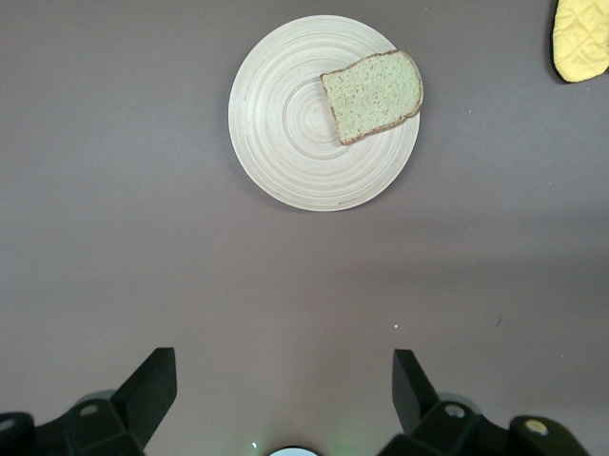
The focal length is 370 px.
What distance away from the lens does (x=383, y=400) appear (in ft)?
2.269

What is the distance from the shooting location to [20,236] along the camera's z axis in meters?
0.654

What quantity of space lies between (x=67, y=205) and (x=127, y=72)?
255mm

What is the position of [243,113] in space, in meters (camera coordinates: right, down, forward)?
(-0.104, -0.191, 0.593)

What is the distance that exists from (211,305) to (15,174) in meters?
0.410

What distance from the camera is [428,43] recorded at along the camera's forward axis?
60.1 centimetres

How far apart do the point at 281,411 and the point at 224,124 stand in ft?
1.764

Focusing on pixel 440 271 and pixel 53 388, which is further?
pixel 53 388

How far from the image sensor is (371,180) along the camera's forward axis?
2.007 feet

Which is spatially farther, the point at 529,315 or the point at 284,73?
the point at 529,315

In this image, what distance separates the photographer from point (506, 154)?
2.040 feet

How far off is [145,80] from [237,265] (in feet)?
1.147

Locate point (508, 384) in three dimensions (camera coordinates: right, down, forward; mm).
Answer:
(376, 285, 683)

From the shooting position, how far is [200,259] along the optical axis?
2.155 ft

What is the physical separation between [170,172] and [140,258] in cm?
16.5

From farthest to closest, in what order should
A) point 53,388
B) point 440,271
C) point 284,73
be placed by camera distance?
1. point 53,388
2. point 440,271
3. point 284,73

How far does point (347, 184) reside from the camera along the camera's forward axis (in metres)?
0.616

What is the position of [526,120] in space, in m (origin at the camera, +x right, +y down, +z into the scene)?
(0.367, -0.188, 0.613)

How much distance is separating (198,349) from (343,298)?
28.5 centimetres

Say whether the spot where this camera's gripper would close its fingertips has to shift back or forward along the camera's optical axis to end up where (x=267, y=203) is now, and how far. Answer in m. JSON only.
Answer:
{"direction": "forward", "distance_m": 0.480}

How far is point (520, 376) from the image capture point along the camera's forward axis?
0.680m

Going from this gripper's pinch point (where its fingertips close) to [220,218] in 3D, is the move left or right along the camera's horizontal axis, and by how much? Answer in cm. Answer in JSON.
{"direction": "left", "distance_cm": 14.2}

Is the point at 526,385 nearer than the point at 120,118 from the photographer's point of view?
No

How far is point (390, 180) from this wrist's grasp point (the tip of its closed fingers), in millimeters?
491

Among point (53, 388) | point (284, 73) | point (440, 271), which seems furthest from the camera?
point (53, 388)

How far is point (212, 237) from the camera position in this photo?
0.651 meters

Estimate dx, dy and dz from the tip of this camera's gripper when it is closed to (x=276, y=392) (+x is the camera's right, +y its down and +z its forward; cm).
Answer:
(-4.8, 24.1, 52.8)
